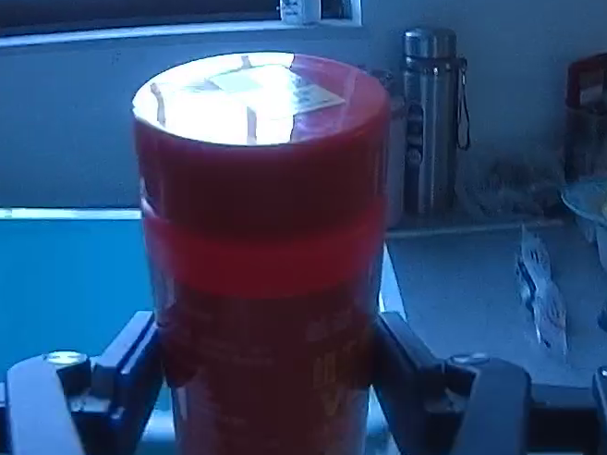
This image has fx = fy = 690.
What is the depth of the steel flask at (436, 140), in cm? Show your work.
Real span ≈ 23.6 cm
Endpoints: (435, 28), (437, 216)
Span in pixels = √((437 − 435)² + (216 − 28)²) = 188 px
Distance from the camera = focal length × real span ÷ span in pixels = 690 × 23.6 ÷ 188 = 86.6 cm
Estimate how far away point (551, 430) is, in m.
0.083
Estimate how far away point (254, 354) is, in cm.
10.1
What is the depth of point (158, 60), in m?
0.870
